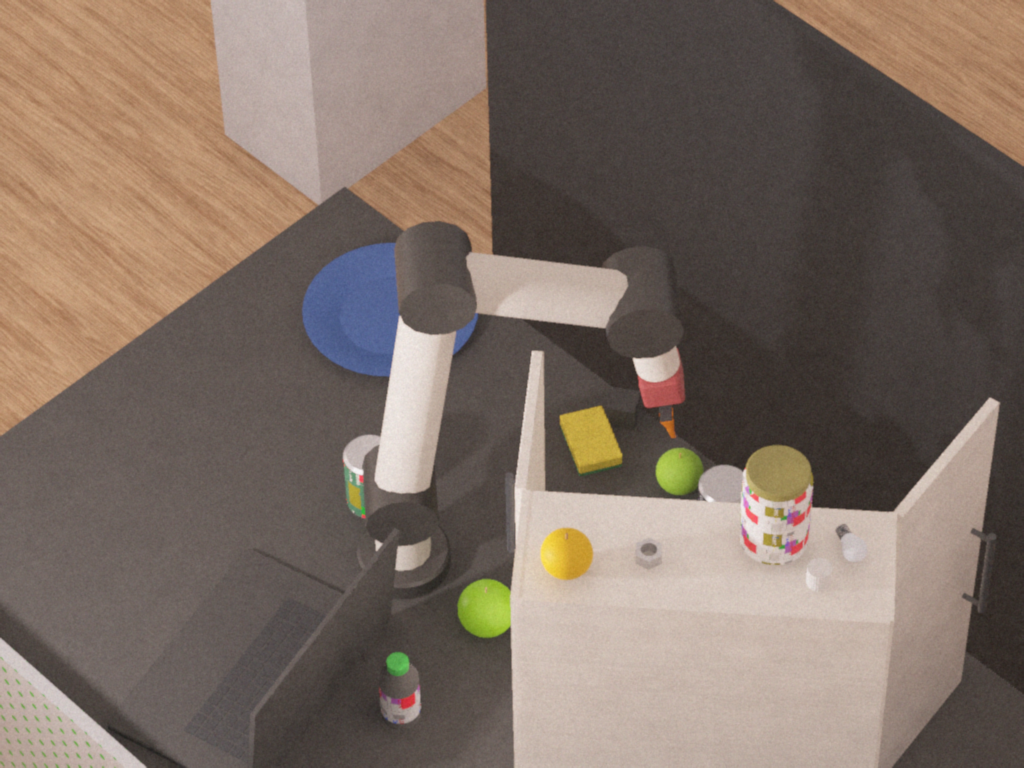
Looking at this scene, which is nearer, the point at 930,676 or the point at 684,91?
the point at 930,676

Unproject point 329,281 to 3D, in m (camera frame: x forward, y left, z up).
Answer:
(5.598, 0.277, 0.155)

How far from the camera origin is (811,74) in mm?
5221

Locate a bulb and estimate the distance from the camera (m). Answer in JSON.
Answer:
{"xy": [851, 544], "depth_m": 4.478}

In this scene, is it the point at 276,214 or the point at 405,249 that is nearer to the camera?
the point at 405,249

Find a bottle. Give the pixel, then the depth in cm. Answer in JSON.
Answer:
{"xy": [399, 692], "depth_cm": 502.3}

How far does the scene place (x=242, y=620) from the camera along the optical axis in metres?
5.198

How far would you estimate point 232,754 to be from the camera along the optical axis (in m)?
5.053

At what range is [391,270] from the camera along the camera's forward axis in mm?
5620

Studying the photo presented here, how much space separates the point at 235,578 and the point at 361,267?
24.02 inches

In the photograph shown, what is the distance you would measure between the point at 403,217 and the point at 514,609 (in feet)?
7.093

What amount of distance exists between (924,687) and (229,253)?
1.963 metres

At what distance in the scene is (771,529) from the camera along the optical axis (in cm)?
443.6

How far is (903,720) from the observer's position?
16.325ft

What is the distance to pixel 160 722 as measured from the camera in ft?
16.698

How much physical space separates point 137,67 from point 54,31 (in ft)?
0.615

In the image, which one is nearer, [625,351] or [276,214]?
[625,351]

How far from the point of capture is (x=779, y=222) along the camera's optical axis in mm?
5505

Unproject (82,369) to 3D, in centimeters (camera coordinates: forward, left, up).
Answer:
(634.6, 73.9, 2.5)
